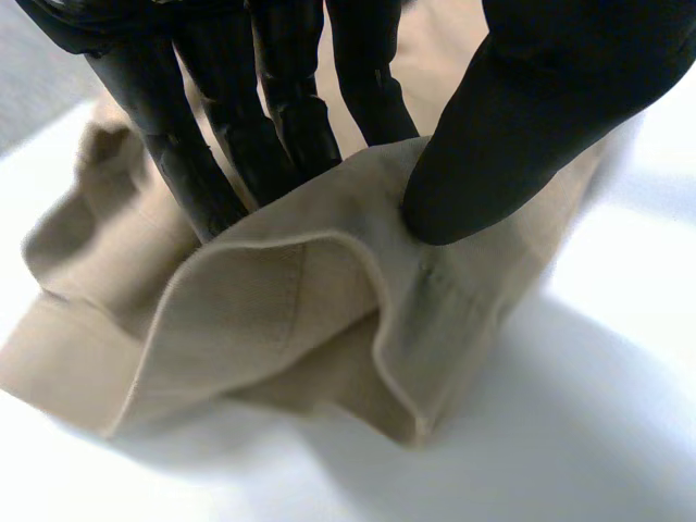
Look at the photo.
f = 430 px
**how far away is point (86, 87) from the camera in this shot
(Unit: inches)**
27.3 inches

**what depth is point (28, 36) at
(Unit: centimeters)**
63.1 centimeters

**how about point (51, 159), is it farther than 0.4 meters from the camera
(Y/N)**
Y

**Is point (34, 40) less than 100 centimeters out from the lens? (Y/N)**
Y

